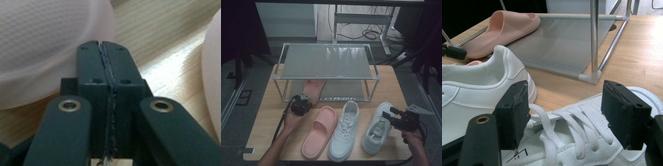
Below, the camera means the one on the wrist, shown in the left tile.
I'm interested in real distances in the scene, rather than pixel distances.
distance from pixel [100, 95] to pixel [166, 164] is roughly 3 cm
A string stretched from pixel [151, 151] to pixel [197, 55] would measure 10 cm.
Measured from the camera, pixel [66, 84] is 9 cm away.
